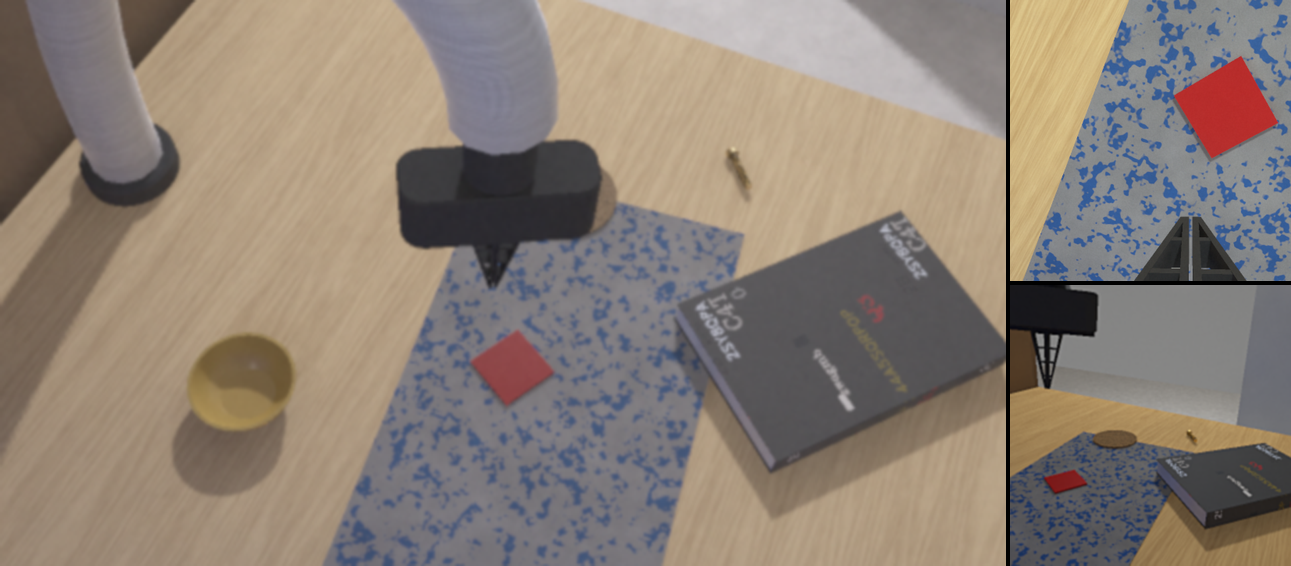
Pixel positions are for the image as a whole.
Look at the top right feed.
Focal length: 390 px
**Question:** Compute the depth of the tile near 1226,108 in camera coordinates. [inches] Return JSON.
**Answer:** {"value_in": 10.3}

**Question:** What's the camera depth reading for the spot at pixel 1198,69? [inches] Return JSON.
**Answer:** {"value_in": 10.2}

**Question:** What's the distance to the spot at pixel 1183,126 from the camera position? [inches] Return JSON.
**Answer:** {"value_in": 10.7}

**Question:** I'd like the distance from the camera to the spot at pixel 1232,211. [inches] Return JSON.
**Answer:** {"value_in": 11.2}

